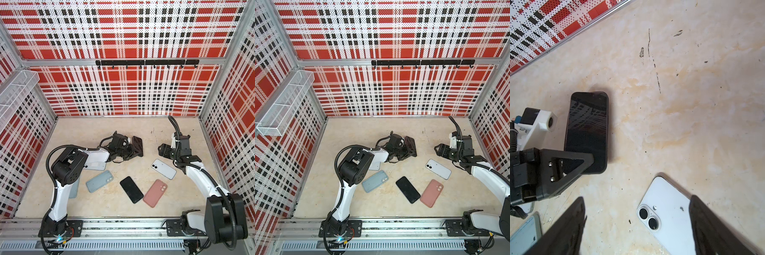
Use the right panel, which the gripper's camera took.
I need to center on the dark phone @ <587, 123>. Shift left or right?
left
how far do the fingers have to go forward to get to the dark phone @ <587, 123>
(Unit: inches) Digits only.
7.5
